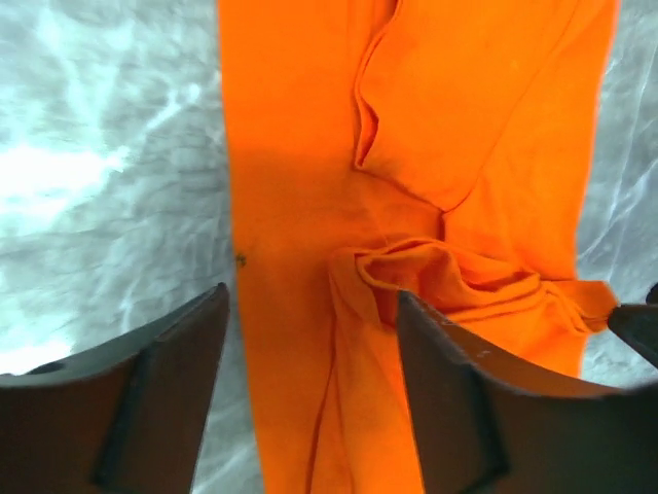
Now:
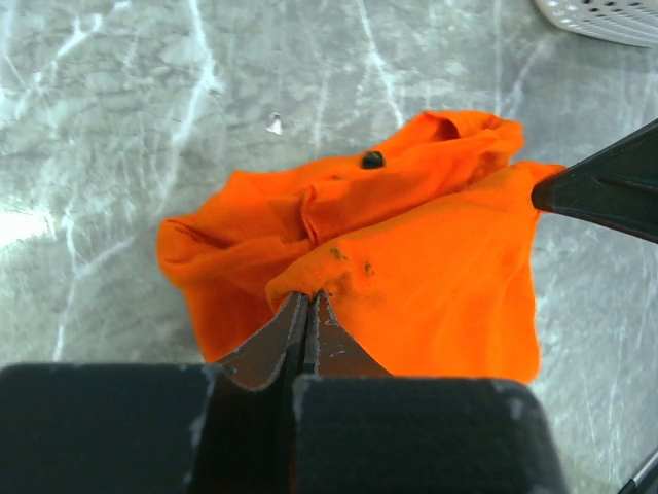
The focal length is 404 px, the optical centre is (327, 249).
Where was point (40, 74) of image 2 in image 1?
[126, 148]
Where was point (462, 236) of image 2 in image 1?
hidden
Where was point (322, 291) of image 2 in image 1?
moved
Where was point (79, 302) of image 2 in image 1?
hidden
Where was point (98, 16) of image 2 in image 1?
[196, 87]
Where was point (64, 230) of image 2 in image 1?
[121, 312]
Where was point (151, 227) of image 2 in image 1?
hidden
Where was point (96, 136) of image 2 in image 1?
[170, 216]
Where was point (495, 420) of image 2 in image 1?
on the gripper
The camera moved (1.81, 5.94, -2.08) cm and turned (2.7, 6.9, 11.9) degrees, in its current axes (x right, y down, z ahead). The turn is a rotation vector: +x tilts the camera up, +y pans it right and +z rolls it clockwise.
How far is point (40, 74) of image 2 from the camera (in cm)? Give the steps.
In image 1: (126, 148)
Lens distortion: small
With the camera's turn undone = (126, 148) rotated by (-2.7, -6.9, -11.9) degrees = (47, 213)
Disparity in y = 213 − 74 = 139 px
Pixels from centre = 213 − 249 = -36 px
Depth = (focal length × move down − pixels from centre × move ahead) ÷ disparity = (404 × 5.94 − (-36) × (-2.08)) ÷ 139 = (2399.76 − 74.88) ÷ 139 = 2324.88 ÷ 139 = 16.7 cm
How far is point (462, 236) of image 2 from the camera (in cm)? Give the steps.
In image 1: hidden, so can't triangulate
Depth ≈ 19.7 cm
